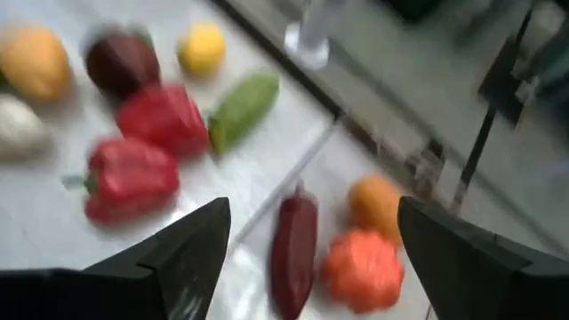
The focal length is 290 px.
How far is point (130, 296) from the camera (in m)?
0.050
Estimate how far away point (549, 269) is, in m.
0.056
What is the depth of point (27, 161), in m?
0.262
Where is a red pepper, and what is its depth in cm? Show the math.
Position in the image: (158, 118)
Edge pixels: (157, 144), (179, 83)
Span in pixels = sqrt((179 - 157)^2 + (144 - 83)^2) = 65 px
Real span: about 6.6 cm
Depth = focal length * real span / span in pixels = 290 * 6.6 / 65 = 29.4 cm
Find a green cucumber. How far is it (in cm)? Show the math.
Position in the image: (245, 106)
Edge pixels: (228, 95), (256, 123)
Span in pixels = sqrt((256 - 228)^2 + (123 - 95)^2) = 40 px
Real span: about 4.6 cm
Depth = focal length * real span / span in pixels = 290 * 4.6 / 40 = 33.4 cm
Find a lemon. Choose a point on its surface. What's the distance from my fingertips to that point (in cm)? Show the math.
Where the fingertips would meet: at (316, 210), depth: about 10.9 cm
Lemon: at (202, 45), depth: about 34.3 cm
Forward = object depth - fingertip depth = 34.3 - 10.9 = 23.4 cm
Right of the fingertips: about -11.5 cm
Down from the fingertips: about -15.8 cm
Distance = sqrt(forward^2 + right^2 + down^2) = sqrt(23.4^2 + (-11.5)^2 + (-15.8)^2) = 30.5 cm
